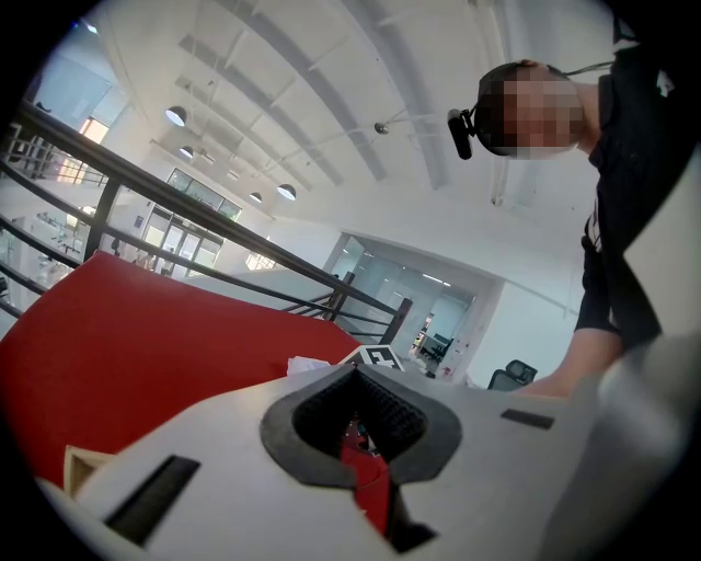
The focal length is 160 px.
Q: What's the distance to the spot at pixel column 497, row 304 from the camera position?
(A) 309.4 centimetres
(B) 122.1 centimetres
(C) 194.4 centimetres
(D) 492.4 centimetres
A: (C)
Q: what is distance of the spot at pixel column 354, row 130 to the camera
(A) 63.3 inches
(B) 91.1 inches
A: (B)
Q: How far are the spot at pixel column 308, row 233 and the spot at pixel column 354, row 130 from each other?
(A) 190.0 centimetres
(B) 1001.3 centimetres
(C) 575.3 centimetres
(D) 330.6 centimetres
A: (D)
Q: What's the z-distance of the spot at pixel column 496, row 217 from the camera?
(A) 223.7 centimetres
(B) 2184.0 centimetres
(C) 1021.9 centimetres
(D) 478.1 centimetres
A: (A)
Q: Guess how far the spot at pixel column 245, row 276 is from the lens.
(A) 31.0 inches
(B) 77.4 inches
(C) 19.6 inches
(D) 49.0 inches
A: (B)
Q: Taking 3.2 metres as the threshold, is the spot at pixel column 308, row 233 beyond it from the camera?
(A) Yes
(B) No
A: (A)
